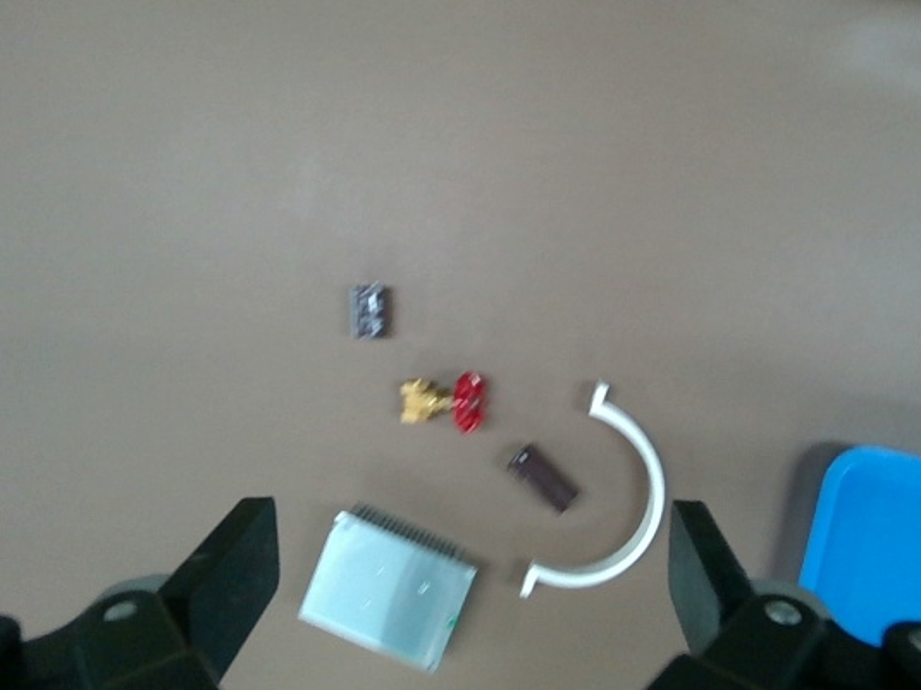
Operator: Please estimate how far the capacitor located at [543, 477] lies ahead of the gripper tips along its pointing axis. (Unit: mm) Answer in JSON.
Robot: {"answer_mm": 406}
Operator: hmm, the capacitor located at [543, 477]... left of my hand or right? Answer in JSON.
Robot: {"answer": "right"}
